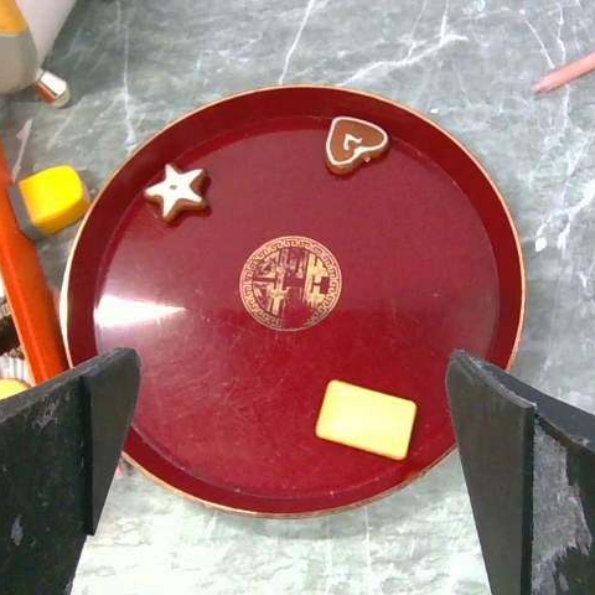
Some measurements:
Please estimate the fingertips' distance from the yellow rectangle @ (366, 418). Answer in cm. 18.9
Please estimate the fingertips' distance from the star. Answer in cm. 27.8
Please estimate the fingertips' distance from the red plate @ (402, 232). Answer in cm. 24.7
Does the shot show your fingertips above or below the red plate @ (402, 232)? below
